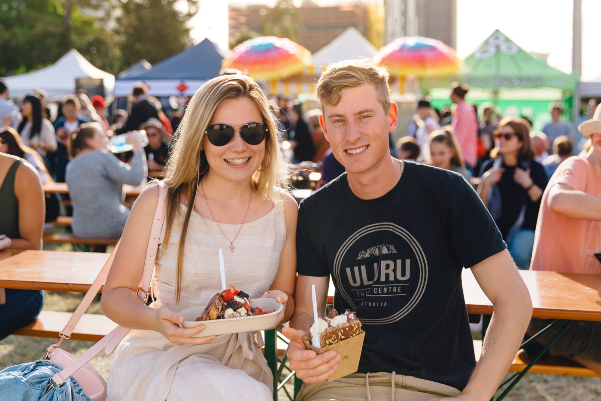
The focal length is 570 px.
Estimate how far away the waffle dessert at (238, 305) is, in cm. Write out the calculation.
Endpoints: (196, 319), (272, 310)
Real span ≈ 26.4 cm
Apparent span = √((272 − 196)² + (319 − 310)²) = 77 px
Depth = focal length × real span / apparent span = 570 × 26.4 / 77 = 195.4 cm
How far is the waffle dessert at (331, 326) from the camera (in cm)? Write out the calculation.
Endpoints: (306, 339), (359, 319)
Real span ≈ 18.5 cm
Apparent span = √((359 − 306)² + (339 − 319)²) = 57 px
Depth = focal length × real span / apparent span = 570 × 18.5 / 57 = 185.0 cm
